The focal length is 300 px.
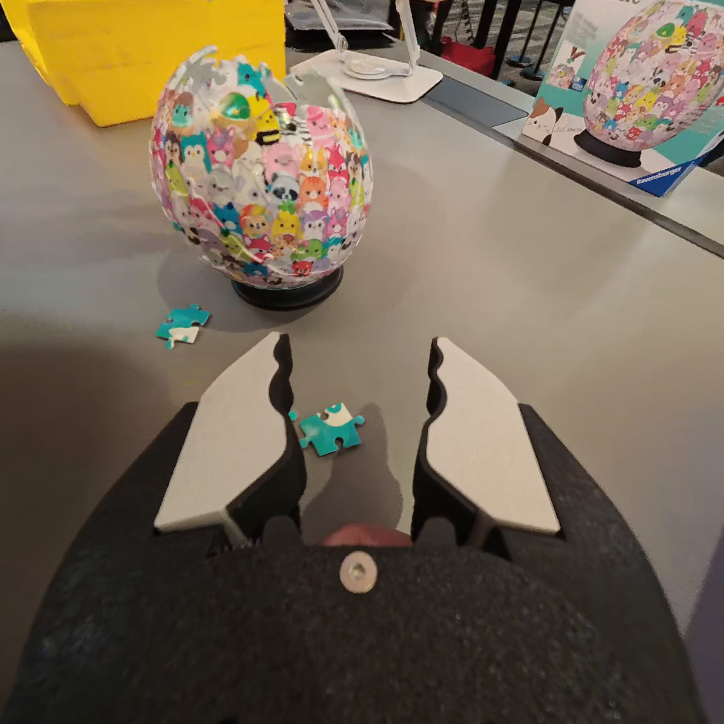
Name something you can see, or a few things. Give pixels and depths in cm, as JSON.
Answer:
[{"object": "yellow box", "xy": [157, 51], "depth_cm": 35.0}, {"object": "puzzle carton", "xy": [634, 94], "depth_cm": 32.0}, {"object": "open-topped puzzle ball", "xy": [260, 176], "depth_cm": 14.0}]

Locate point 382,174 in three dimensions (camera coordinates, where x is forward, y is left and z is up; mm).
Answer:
(345, -23, 212)

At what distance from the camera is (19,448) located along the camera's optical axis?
169mm

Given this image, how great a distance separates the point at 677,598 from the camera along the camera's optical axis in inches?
5.73

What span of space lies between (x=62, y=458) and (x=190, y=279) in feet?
0.472

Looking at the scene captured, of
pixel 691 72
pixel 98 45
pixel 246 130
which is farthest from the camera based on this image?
pixel 98 45

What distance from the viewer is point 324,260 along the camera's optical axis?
0.183m

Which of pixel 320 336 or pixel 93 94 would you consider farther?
pixel 93 94

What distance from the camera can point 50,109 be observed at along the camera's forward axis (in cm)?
39.1

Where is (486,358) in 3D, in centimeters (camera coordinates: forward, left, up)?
(21.6, -8.8, 0.3)

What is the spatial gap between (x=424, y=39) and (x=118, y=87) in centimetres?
132.0

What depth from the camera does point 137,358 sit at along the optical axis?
0.202m

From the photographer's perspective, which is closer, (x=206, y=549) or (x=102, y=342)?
(x=206, y=549)

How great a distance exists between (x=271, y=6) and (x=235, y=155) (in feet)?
1.436

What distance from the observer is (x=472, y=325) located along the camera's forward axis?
23.2cm

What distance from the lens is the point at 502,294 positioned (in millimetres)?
252

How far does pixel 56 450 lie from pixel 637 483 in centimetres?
32.9

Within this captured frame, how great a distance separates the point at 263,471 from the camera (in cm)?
6.9
